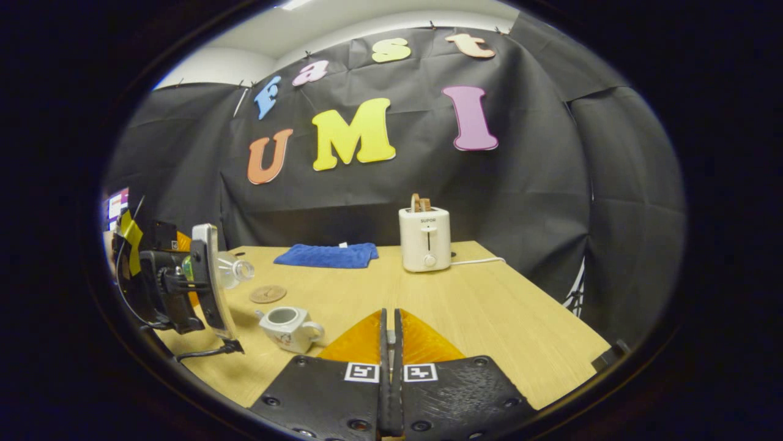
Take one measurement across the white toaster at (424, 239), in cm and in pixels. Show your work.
Physical size ~ 12.1 cm
Edge pixels: (401, 240), (450, 238)
Size in the image = sqrt((450 - 401)**2 + (240 - 238)**2) = 49 px
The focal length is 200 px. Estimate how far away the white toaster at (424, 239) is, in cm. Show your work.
Distance from the camera = focal length * physical size / size in the image = 200 * 12.1 / 49 = 49.4 cm
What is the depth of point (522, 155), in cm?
53.1
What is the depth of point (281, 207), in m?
0.788
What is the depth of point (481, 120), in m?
0.527
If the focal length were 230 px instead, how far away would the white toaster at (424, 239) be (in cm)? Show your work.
Distance from the camera = focal length * physical size / size in the image = 230 * 12.1 / 49 = 56.8 cm
